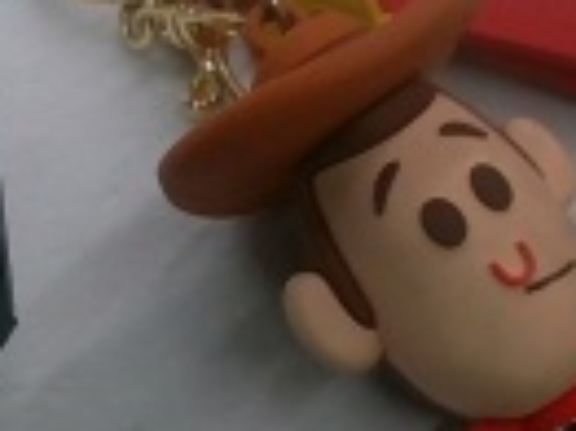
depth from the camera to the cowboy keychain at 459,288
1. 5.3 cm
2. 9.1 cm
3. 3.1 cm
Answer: 2.
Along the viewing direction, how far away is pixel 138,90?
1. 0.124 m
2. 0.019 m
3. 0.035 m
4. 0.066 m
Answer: 1.
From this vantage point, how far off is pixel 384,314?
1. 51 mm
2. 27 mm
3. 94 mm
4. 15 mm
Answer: 3.
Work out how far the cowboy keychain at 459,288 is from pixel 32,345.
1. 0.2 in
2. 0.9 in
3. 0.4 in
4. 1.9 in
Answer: 4.
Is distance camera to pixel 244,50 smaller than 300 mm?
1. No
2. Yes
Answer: 2.
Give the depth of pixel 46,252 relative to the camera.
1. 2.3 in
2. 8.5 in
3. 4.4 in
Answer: 3.
